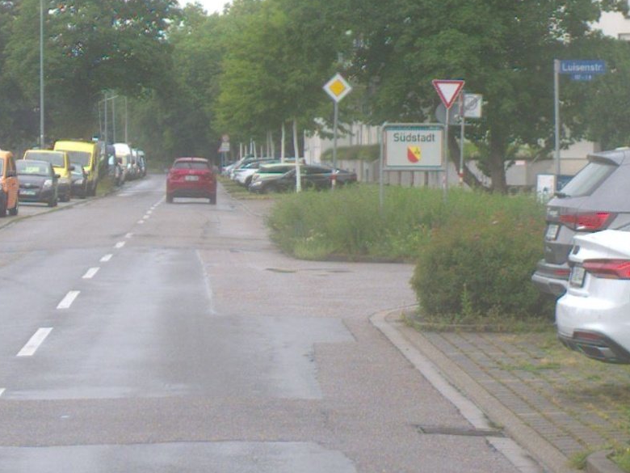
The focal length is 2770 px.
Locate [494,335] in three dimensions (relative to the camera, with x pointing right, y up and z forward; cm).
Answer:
(150, -82, 2309)

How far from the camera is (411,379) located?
19020mm

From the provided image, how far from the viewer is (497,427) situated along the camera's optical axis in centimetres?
1618

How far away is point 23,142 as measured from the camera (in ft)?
243

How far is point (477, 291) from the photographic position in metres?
24.8

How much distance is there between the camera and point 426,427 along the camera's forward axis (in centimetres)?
1582

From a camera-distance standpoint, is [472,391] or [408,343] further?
[408,343]

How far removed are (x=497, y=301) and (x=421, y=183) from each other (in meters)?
24.8

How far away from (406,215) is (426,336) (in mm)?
19150

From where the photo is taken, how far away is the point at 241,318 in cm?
2490

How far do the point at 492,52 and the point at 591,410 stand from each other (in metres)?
62.7

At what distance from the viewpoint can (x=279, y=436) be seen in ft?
48.4

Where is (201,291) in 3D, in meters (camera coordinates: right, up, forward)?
(-1.18, -0.56, 28.75)

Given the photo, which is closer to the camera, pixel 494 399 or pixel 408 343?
pixel 494 399

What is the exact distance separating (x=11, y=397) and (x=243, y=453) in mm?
3425

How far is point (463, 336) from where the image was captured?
75.3ft

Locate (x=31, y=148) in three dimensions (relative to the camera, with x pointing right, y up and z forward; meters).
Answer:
(-7.60, 2.35, 73.98)

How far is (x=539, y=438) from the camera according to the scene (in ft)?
51.5

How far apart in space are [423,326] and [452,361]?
336 cm

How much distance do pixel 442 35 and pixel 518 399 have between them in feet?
204
